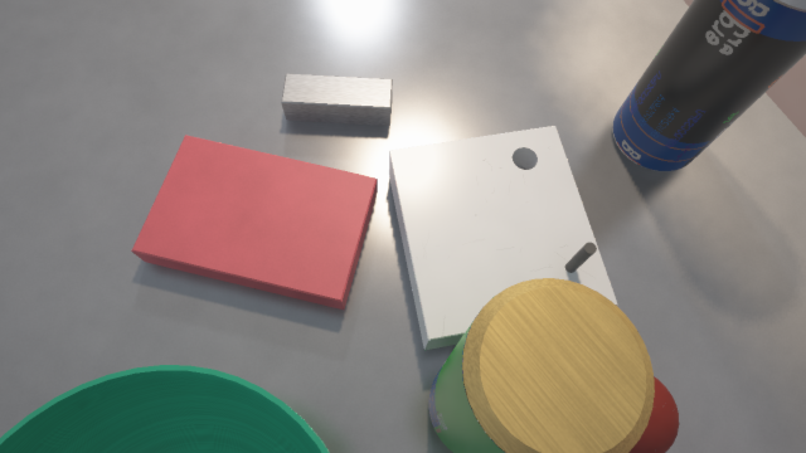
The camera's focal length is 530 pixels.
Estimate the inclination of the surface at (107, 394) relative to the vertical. 10 degrees
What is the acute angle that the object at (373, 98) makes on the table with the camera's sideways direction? 3 degrees
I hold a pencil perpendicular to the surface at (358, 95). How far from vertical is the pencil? 0 degrees
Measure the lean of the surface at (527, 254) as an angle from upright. 90 degrees
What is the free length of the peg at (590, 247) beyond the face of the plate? 3 centimeters
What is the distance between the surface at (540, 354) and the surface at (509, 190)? 15 centimeters
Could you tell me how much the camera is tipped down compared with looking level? 67 degrees
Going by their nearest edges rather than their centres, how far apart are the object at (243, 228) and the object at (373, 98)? 3 centimeters
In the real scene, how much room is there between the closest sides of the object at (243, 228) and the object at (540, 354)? 6 centimeters
